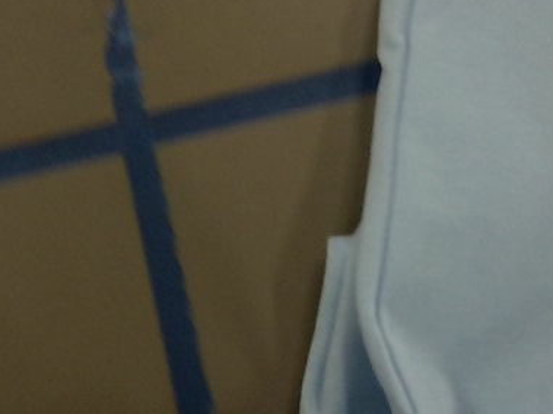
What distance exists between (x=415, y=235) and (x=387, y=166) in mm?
22

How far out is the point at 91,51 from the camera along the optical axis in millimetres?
212

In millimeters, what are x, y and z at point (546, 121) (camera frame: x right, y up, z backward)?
(83, 26, -211)

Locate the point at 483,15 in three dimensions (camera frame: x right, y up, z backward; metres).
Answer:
(0.066, 0.061, -0.216)

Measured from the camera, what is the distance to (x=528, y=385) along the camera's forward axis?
195 mm

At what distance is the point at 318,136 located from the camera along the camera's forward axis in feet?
0.686

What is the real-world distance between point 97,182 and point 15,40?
5.4 centimetres

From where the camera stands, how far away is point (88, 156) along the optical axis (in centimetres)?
20.7

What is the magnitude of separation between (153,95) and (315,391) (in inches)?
3.99

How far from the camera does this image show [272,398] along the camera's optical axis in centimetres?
19.5

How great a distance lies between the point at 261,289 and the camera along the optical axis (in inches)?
7.89

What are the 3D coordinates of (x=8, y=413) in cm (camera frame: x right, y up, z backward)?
(-7.7, -5.9, -19.4)

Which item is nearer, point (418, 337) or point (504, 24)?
point (418, 337)

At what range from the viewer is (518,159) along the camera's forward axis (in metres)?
0.208

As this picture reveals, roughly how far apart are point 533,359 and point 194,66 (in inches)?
5.25

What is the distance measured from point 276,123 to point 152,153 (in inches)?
1.55

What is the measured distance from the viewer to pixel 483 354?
196 mm

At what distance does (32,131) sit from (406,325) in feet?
0.414

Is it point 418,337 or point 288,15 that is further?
point 288,15

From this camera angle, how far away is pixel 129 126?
209 mm
